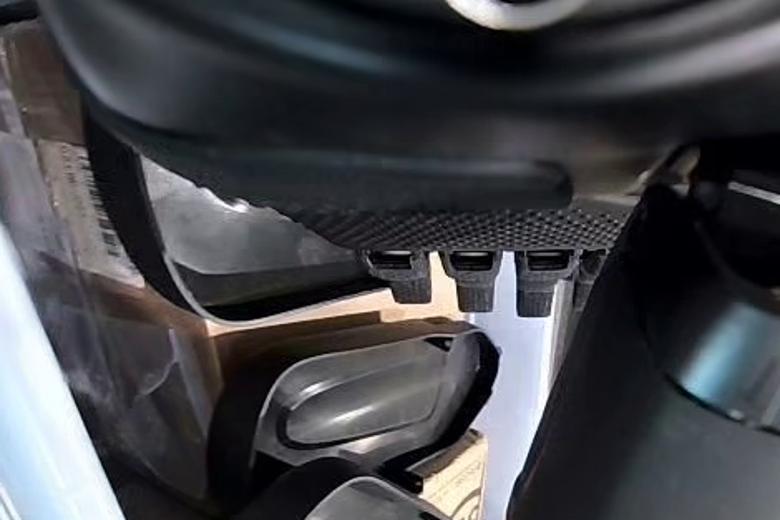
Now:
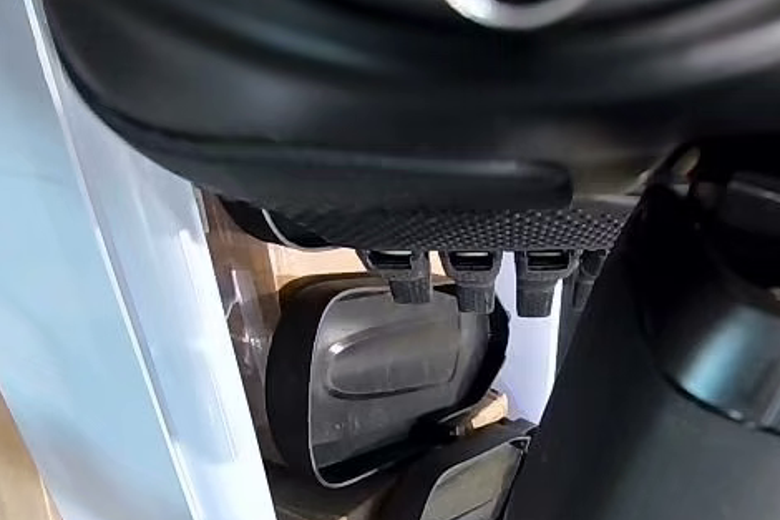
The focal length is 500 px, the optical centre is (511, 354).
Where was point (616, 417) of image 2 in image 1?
on the gripper
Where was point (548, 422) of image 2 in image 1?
on the gripper
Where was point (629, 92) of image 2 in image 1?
on the gripper
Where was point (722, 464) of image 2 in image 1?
on the gripper
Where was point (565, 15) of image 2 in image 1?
on the gripper
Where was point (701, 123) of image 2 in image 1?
on the gripper
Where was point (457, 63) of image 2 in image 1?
on the gripper
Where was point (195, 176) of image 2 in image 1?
on the gripper
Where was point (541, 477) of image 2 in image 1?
on the gripper
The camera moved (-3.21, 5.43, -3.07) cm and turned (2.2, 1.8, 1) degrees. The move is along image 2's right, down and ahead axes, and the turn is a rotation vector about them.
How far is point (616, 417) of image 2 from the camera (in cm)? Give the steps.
Match in image 1: it moves with the camera, so can't triangulate
Depth by eye ≈ 6.2 cm
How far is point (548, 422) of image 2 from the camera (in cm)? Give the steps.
Match in image 1: it moves with the camera, so can't triangulate
Depth by eye ≈ 7.3 cm
